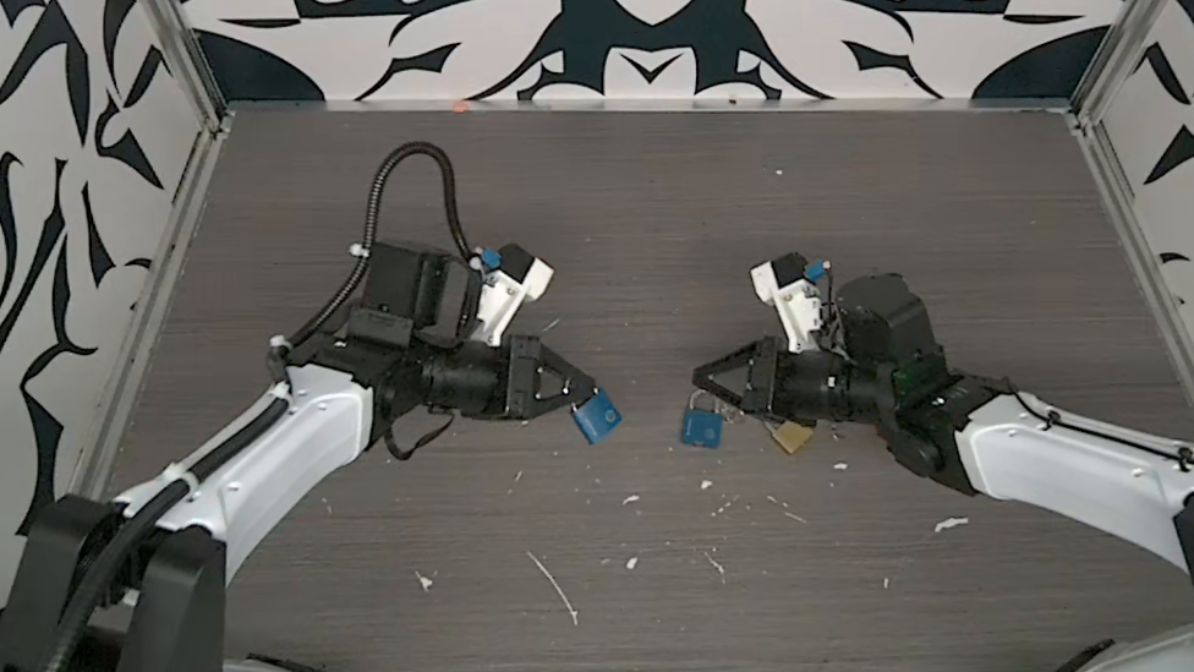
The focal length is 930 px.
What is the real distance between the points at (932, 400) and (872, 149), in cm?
60.7
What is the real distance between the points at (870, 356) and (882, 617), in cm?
28.8
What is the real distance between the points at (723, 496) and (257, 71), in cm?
81.0
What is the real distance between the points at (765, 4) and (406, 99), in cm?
50.1
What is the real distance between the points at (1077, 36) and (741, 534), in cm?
78.6
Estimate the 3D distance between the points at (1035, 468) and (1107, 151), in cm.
82.7
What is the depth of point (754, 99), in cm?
128.7
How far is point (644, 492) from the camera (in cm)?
91.0
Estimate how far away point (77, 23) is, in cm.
97.7
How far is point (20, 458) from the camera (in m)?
0.904
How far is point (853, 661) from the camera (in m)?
0.813
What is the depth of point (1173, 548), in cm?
50.7
